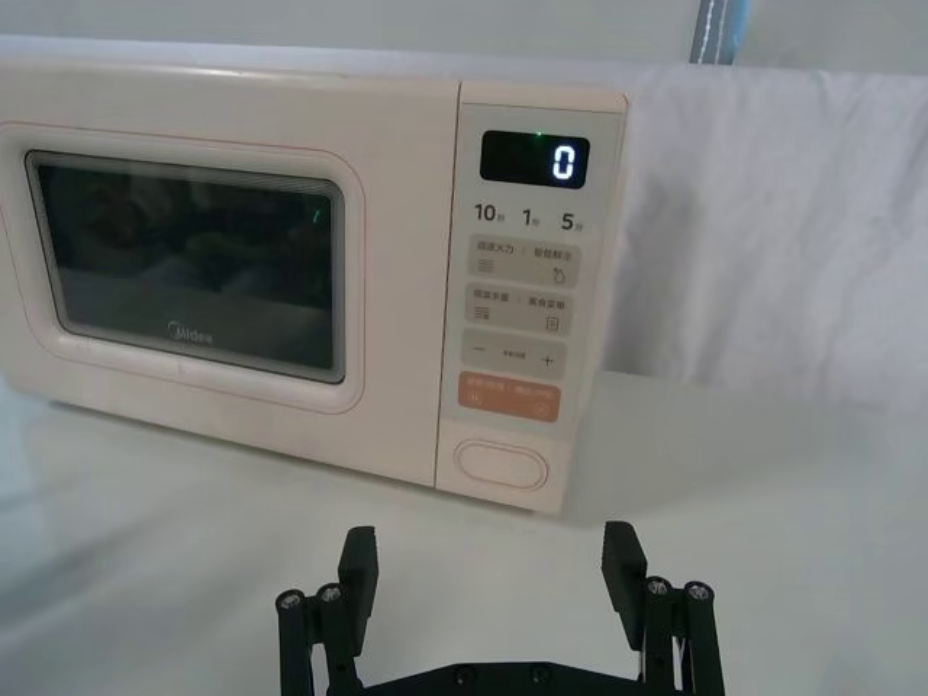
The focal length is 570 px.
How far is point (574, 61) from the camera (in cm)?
59.8
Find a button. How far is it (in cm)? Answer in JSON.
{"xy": [502, 464], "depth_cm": 34.3}
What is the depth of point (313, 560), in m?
0.317
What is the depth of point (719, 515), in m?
0.382
